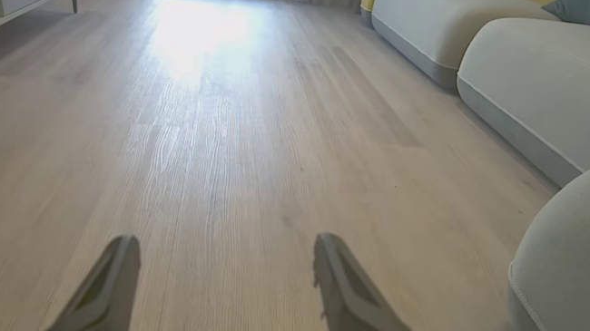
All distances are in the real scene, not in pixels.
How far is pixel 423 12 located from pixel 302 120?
990mm

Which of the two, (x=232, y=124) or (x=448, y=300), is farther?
(x=232, y=124)

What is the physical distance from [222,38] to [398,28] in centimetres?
89.0

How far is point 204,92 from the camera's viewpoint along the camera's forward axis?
160.2 centimetres

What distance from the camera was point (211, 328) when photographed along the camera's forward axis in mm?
691

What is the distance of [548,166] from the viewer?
1.303 metres

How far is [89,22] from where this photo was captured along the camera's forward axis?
2.265 meters

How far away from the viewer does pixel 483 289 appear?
2.936 ft

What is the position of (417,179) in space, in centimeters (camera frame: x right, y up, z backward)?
(32.4, -4.0, -125.5)

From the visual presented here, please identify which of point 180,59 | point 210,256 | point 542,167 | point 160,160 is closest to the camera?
point 210,256

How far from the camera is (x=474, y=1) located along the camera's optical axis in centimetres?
187.8

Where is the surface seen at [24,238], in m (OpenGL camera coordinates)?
(-0.528, -0.141, -0.800)

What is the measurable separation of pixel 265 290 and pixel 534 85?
105.7 centimetres

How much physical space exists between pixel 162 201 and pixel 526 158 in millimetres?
1069

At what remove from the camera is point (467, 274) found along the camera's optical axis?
0.933m

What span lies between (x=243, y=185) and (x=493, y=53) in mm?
1031

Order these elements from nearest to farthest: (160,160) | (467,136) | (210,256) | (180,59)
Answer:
(210,256) → (160,160) → (467,136) → (180,59)

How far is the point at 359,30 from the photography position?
111.83 inches

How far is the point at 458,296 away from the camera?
0.866 metres

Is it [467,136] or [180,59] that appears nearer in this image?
[467,136]

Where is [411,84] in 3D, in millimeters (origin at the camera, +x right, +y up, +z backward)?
(485, 340, -1993)

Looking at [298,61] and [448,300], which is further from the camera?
[298,61]

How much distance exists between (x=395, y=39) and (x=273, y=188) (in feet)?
5.199
